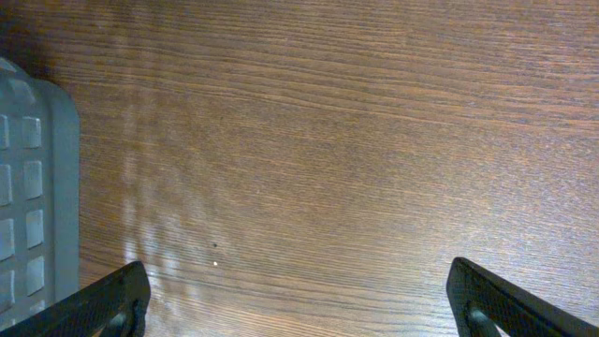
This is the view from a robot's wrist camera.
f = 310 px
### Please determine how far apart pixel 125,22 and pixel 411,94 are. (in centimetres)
23.4 cm

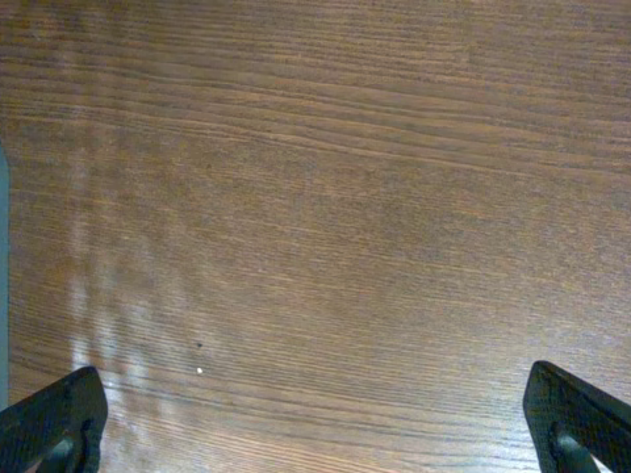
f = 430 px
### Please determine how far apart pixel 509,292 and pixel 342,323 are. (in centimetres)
9.1 cm

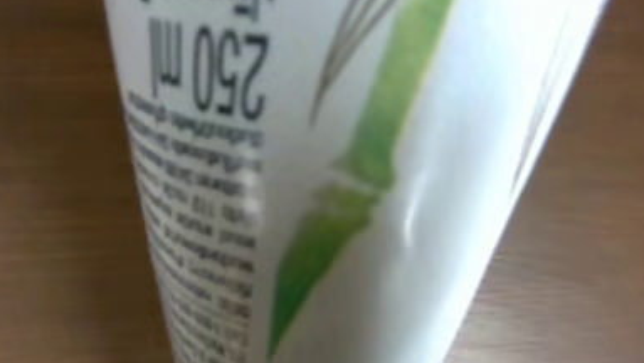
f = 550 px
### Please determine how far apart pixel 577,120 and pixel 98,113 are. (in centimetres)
11.3 cm

